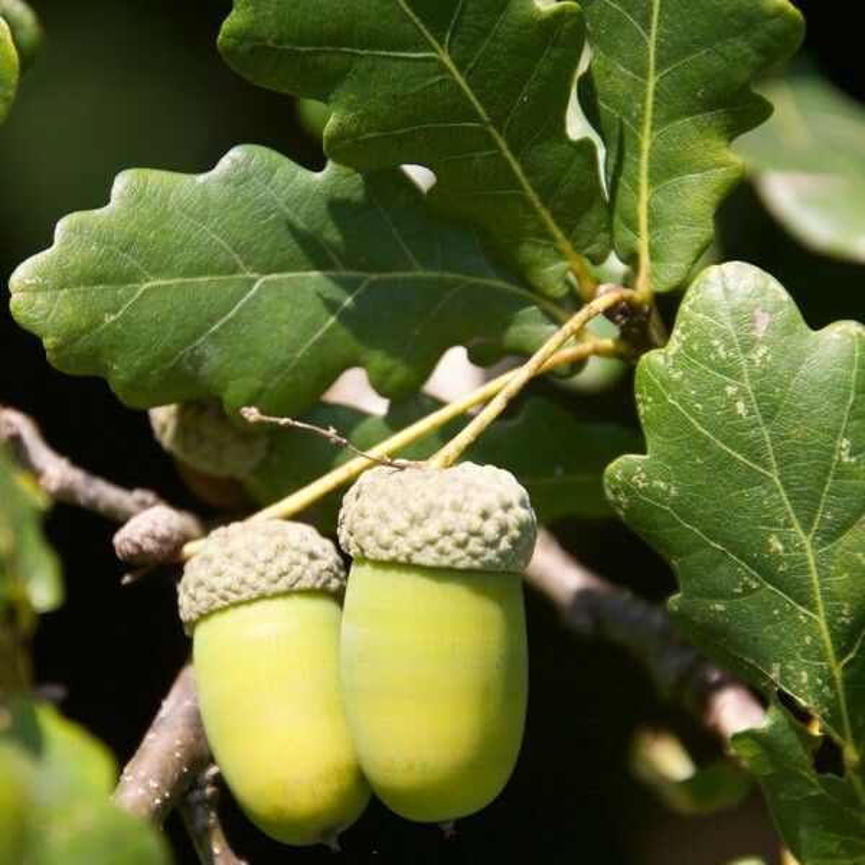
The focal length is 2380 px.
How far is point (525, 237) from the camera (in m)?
0.25
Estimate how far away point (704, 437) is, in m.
0.22
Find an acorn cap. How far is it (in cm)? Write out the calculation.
Pixel: (440, 518)
Opposite edges: (340, 512), (537, 524)
Span in the image = sqrt((537 - 340)**2 + (524 - 512)**2) = 197 px
True span ~ 1.8 cm
Distance = focal length * true span / span in the image = 2380 * 1.8 / 197 = 21.7 cm
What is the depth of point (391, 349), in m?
0.25
